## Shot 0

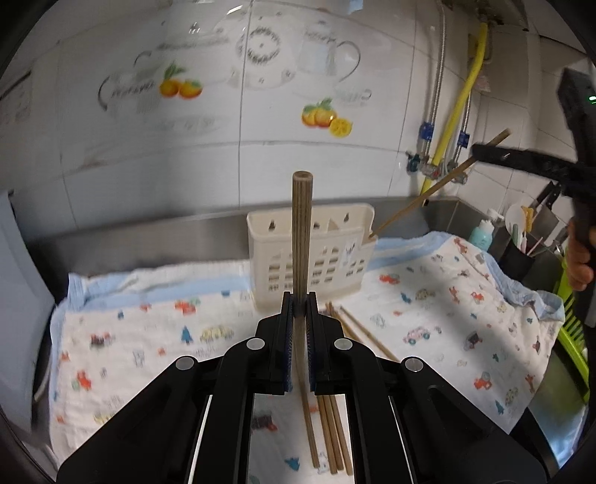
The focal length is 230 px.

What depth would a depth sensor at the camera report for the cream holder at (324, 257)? 31 centimeters
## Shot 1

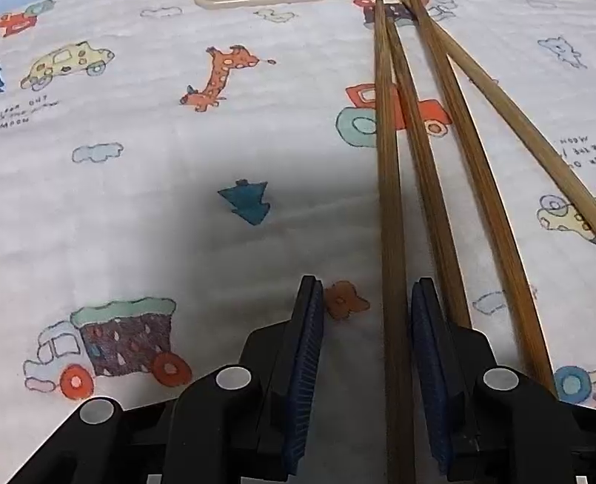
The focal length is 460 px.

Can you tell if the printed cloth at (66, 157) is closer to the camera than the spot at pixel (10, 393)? No
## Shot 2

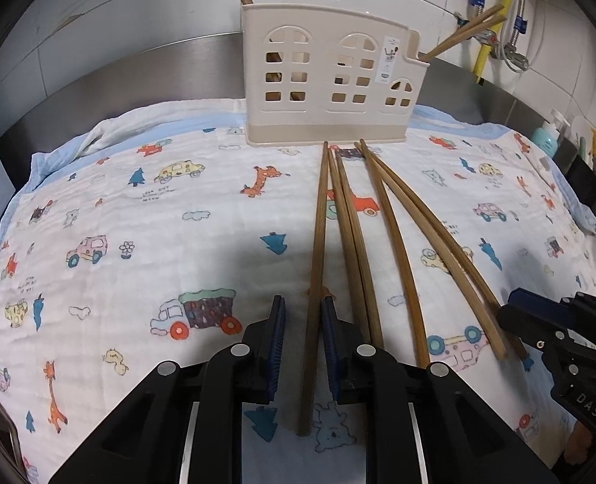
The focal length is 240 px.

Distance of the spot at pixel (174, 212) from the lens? 17 centimeters
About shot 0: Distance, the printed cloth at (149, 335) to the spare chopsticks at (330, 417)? 27 centimeters
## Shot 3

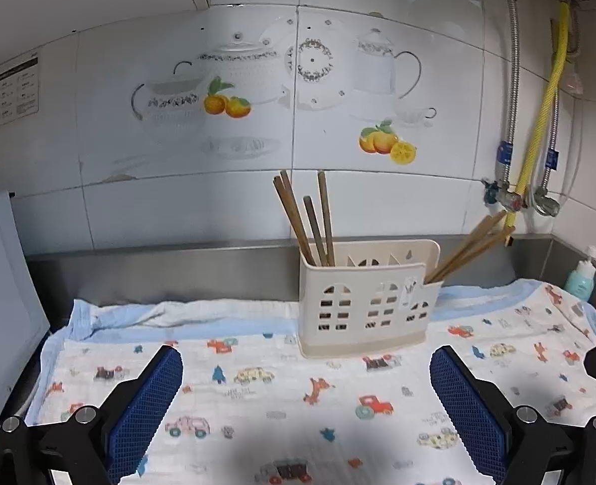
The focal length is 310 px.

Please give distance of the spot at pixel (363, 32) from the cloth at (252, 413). 53 centimeters
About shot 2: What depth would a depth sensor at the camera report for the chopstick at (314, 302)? 13 centimeters
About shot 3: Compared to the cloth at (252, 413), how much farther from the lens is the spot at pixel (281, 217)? 16 centimeters
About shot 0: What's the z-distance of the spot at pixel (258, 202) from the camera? 40 centimeters
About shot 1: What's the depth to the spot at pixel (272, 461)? 7 centimeters
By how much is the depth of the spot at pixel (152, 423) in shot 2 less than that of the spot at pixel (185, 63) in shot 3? 31 centimeters
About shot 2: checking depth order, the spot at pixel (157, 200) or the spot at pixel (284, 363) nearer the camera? The spot at pixel (284, 363)
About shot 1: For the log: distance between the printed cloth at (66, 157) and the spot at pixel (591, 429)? 18 centimeters
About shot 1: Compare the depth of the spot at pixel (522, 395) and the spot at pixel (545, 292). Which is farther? The spot at pixel (545, 292)
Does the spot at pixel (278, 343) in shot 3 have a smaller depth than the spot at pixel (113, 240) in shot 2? No
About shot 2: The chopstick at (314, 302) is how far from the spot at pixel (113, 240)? 15 centimeters
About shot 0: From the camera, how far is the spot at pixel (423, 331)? 33 centimeters
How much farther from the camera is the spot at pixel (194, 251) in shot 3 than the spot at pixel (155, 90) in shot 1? 26 centimeters
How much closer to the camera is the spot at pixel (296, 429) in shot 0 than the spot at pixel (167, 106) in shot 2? 5 centimeters
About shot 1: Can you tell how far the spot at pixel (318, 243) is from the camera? 14 centimeters
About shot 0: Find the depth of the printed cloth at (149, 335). 27 centimeters
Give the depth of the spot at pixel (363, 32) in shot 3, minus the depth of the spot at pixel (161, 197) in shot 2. 20 centimeters
